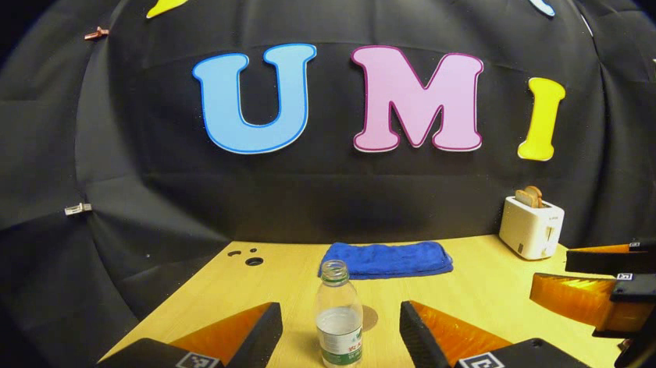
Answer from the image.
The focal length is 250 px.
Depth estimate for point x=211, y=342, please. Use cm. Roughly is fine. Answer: Somewhere near 9 cm.
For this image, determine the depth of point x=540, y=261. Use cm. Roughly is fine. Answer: Somewhere near 49 cm.
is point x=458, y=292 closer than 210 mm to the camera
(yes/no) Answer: no
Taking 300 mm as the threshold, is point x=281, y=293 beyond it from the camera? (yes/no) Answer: yes
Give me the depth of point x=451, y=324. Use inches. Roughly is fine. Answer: Depth: 4 in.
